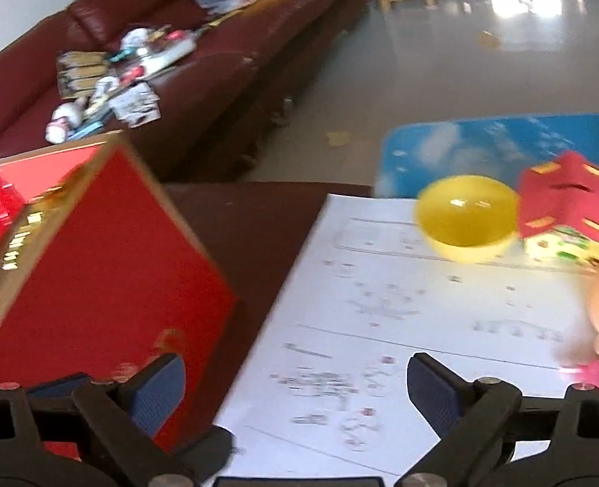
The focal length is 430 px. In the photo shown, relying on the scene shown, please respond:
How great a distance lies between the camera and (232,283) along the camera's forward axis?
509 millimetres

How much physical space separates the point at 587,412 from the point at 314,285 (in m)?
0.364

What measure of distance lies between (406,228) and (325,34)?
1683 millimetres

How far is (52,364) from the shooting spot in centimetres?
26.6

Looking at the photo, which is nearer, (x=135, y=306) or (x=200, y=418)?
(x=135, y=306)

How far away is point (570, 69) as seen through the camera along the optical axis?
1.363m

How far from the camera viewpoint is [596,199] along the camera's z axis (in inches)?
10.35

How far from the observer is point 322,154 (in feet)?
4.867

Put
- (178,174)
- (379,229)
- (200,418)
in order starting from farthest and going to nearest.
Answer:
(178,174)
(379,229)
(200,418)

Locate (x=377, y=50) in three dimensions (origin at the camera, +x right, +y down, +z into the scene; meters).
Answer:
(0.384, -0.950, 1.942)

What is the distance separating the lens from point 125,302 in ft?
1.092

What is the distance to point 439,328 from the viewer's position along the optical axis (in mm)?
352

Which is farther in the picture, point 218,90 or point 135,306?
point 218,90

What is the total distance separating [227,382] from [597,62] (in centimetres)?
182.4

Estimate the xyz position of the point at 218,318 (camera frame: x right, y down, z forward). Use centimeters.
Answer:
(-8.7, 8.1, 45.2)

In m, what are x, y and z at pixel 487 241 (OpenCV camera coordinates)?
(0.173, -0.003, 0.369)

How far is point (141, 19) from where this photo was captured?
5.495 ft

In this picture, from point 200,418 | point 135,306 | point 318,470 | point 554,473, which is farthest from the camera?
point 200,418

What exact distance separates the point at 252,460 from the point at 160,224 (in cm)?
21.8

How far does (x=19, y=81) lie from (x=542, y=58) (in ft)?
6.836

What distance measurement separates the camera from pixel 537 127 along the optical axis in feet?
1.562

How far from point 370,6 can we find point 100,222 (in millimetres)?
2531

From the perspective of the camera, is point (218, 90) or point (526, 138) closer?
point (526, 138)
